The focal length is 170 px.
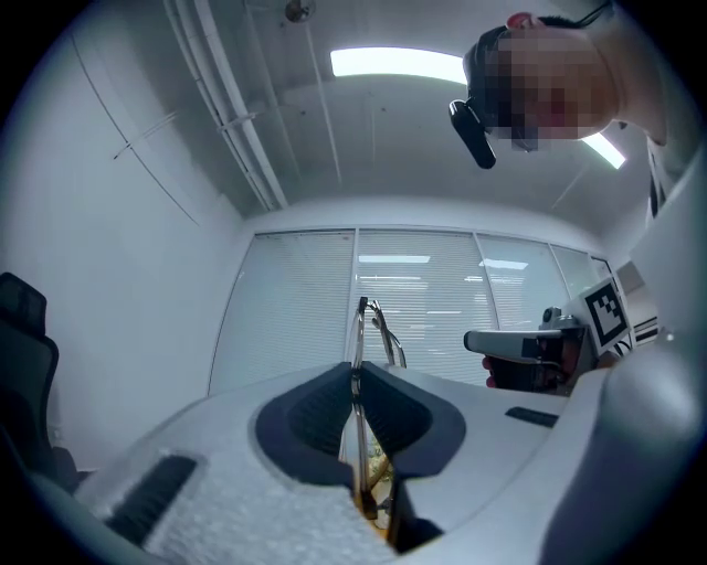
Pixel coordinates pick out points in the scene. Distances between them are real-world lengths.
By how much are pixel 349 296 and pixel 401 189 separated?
132.7 cm

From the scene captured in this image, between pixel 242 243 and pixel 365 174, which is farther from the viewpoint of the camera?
pixel 365 174

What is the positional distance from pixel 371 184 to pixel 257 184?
120.2 cm

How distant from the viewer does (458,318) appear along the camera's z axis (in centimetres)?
103.0

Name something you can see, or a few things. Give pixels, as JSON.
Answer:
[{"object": "thin-framed glasses", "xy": [361, 333]}]

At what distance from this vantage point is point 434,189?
161.7cm

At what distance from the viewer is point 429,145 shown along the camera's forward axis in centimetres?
156.4

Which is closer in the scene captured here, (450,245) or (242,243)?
(450,245)

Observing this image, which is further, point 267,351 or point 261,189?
point 261,189

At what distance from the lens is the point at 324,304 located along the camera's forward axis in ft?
3.86

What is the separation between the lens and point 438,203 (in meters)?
1.51

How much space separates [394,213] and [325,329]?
3.918 ft

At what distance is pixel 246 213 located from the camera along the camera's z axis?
171.8 cm

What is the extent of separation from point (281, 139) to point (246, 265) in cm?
165.1

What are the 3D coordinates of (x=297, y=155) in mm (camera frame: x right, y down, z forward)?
(-739, -1685, 1840)

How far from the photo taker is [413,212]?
147.5 centimetres

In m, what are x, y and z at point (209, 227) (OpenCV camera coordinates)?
(-1.326, -0.496, 1.213)

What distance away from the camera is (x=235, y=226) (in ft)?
5.11
